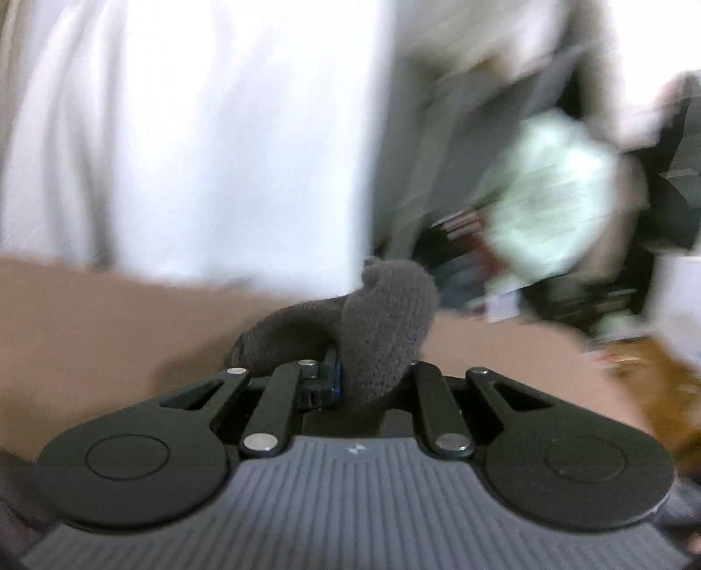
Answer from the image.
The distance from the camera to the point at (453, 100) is 58.3 cm.
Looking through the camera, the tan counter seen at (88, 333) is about 26.8 cm away.
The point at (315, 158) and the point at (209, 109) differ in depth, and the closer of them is the point at (209, 109).
